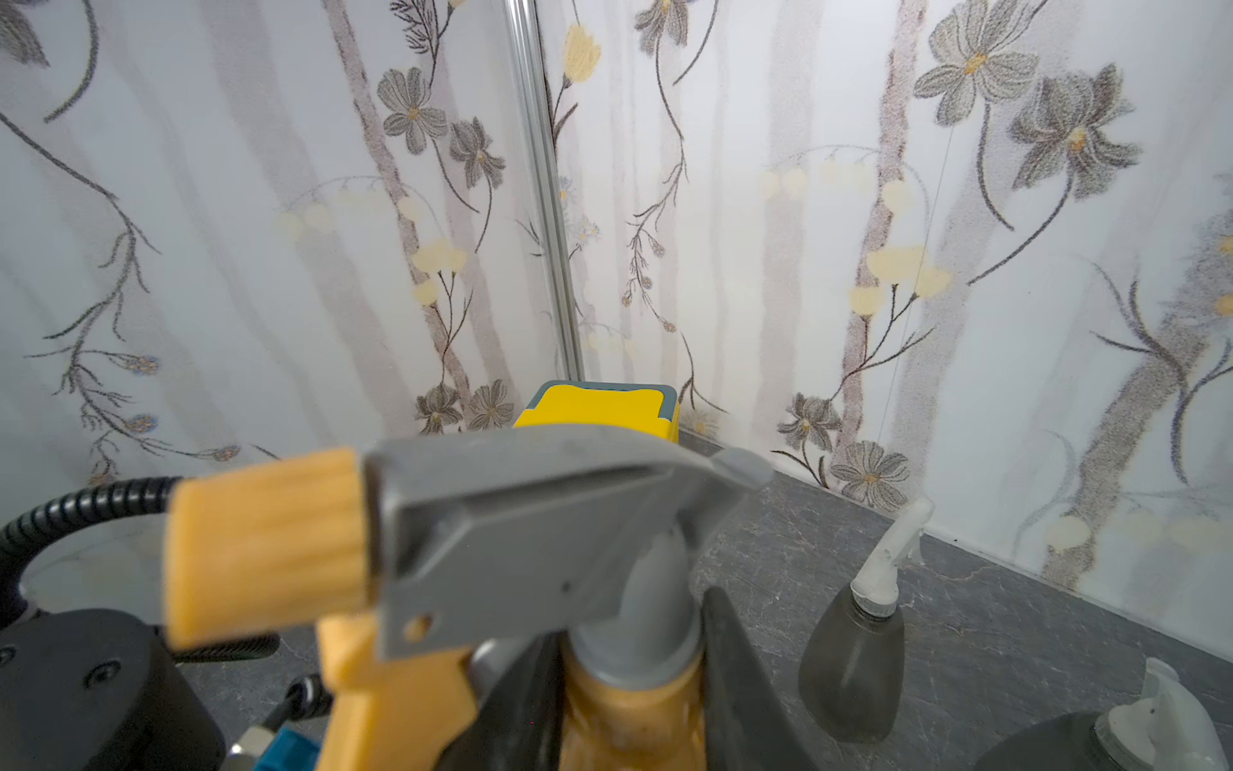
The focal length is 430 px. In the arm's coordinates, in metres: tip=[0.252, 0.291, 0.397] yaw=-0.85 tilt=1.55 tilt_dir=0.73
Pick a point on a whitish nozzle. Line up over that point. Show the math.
Whitish nozzle: at (875, 584)
Going straight down, the gripper lands at: (627, 623)
Error right in the picture ≈ 0.170 m
Error up in the picture ≈ 0.168 m
Picture right, in the arm's axes = (cos(yaw), sin(yaw)) = (cos(-0.85), sin(-0.85)) = (0.660, -0.751)
Picture up, in the arm's axes = (-sin(yaw), cos(yaw)) = (0.751, 0.660)
Move = error right · picture right + error up · picture up = 0.170 · (0.660, -0.751) + 0.168 · (0.751, 0.660) = (0.238, -0.017) m
Target = tip + move = (0.252, 0.291) + (0.238, -0.017) = (0.490, 0.274) m
Distance to move = √(0.238² + (-0.017)²) = 0.239 m
Lined up before moving (within 0.02 m)? 0.239 ≥ 0.02, so no
